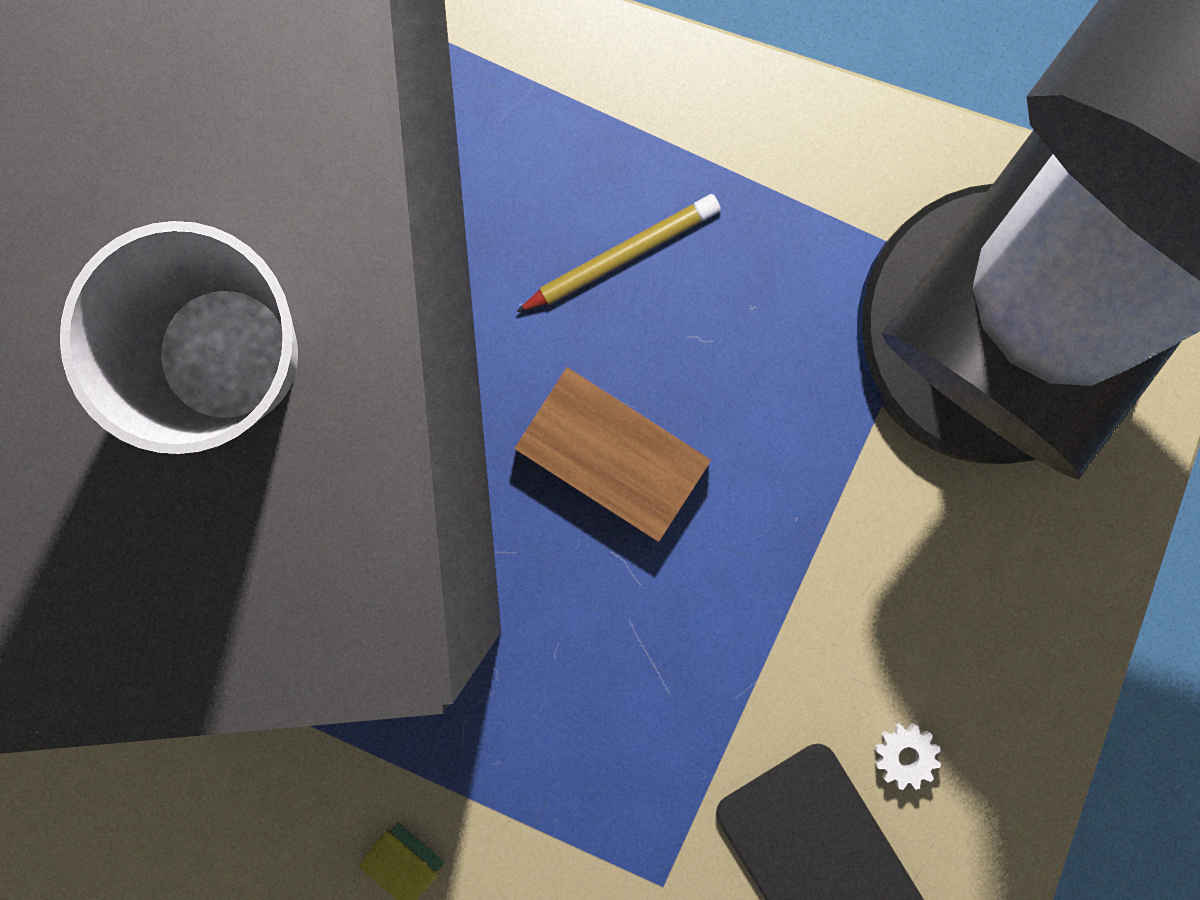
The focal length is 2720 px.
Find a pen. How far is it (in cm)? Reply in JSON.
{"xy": [623, 252], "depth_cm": 138.0}
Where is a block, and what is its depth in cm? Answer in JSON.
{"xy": [612, 454], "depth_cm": 136.1}
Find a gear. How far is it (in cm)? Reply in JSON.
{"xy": [917, 766], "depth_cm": 137.2}
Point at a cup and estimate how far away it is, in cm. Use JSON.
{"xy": [177, 338], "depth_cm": 92.5}
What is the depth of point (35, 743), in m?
0.93
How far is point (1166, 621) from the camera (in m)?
2.11
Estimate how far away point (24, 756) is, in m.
1.39
